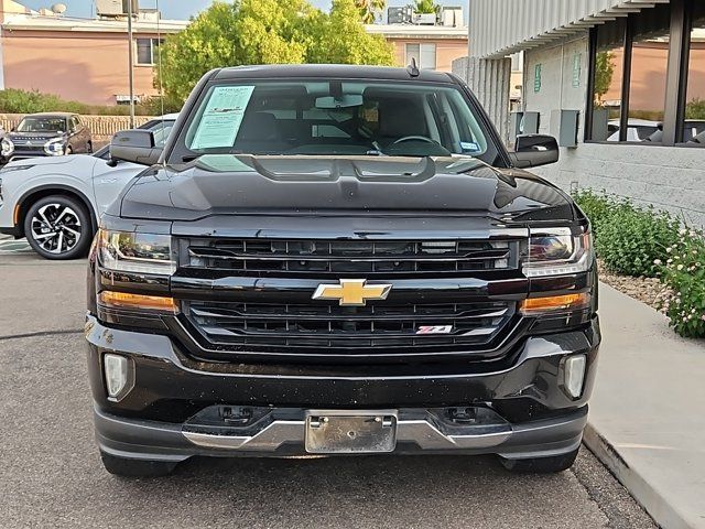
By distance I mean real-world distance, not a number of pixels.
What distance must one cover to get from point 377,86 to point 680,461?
8.45ft

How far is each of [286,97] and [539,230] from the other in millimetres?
2080

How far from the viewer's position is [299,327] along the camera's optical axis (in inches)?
115

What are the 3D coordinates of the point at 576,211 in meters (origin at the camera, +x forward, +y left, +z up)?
(3.23, -0.90, 0.21)

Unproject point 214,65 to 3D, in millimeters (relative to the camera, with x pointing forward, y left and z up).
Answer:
(32500, 5564, 8003)

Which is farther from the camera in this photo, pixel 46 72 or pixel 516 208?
pixel 46 72

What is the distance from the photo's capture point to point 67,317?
6.77m

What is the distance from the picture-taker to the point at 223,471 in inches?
147

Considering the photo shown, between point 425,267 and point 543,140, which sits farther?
point 543,140

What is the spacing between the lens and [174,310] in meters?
2.92

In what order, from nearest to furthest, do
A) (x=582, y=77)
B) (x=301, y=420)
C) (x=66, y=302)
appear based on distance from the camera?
1. (x=301, y=420)
2. (x=66, y=302)
3. (x=582, y=77)

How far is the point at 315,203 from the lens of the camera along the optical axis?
296cm

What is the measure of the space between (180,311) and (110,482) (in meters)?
1.16

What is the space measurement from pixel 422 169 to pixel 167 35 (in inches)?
1392

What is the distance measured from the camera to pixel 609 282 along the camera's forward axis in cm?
779

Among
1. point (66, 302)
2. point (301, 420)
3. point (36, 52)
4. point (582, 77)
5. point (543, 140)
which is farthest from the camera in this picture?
point (36, 52)

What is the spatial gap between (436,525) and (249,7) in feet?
104

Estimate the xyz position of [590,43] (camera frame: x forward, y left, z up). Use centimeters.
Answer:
(1109, -327, 303)

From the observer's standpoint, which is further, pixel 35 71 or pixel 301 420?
pixel 35 71

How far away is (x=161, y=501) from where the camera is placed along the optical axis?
135 inches

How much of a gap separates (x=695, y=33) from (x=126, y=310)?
24.2 ft

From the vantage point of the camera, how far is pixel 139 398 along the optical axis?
2.96 meters

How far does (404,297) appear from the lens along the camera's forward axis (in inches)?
114
